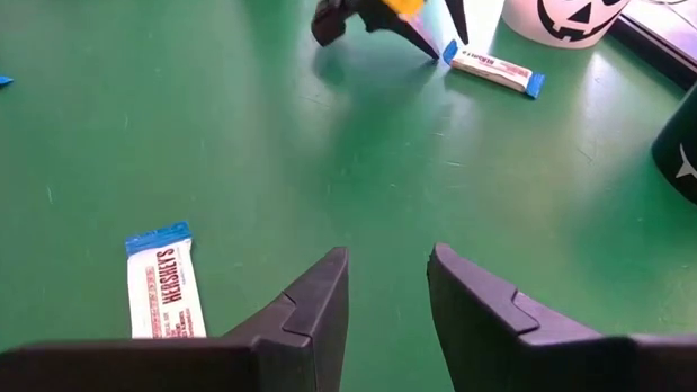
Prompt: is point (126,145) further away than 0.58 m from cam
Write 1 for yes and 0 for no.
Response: 0

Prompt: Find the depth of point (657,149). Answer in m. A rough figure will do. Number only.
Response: 0.28

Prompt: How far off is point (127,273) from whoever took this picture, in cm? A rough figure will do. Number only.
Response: 19

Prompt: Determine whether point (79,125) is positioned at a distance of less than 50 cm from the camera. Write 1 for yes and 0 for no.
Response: 1

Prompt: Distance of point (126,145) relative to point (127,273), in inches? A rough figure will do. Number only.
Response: 4

